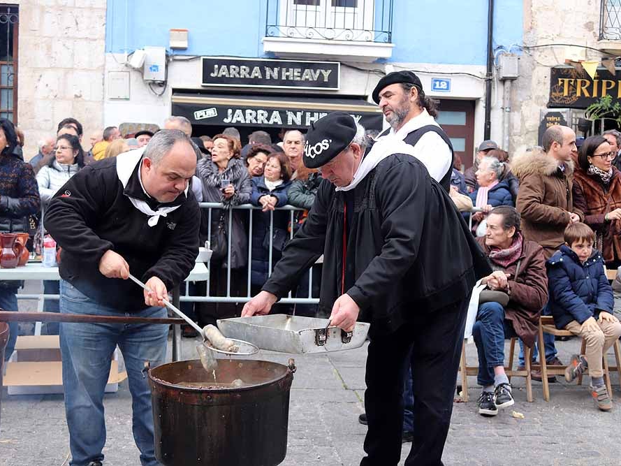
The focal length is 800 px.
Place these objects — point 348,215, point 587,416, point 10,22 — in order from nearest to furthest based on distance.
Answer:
1. point 348,215
2. point 587,416
3. point 10,22

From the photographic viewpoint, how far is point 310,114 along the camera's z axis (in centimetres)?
1270

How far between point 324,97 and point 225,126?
5.54ft

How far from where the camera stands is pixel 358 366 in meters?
6.60

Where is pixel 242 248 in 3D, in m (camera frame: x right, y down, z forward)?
(-0.62, 0.14, 7.27)

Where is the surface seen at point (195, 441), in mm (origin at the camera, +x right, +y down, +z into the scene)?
(-438, 790, 3055)

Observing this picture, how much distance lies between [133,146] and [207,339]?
13.1 ft

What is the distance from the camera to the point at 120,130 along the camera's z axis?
9399 millimetres

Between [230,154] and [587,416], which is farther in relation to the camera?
[230,154]

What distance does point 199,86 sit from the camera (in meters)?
12.7

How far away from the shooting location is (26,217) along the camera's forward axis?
667cm

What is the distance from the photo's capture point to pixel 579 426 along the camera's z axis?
17.4 ft

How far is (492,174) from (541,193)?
3.52 ft

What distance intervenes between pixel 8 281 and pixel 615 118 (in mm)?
10699

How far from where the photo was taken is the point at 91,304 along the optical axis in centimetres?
379

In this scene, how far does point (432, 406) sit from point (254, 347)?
96 centimetres

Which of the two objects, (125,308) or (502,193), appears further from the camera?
(502,193)

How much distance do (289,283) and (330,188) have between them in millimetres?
503

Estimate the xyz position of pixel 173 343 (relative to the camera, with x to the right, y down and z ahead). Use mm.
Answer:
(-680, 548, 3996)

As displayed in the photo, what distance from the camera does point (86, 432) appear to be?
3817 millimetres

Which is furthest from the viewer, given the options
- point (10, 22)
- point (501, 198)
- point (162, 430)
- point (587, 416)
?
point (10, 22)

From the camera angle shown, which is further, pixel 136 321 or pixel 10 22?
pixel 10 22

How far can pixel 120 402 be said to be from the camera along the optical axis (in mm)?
5485
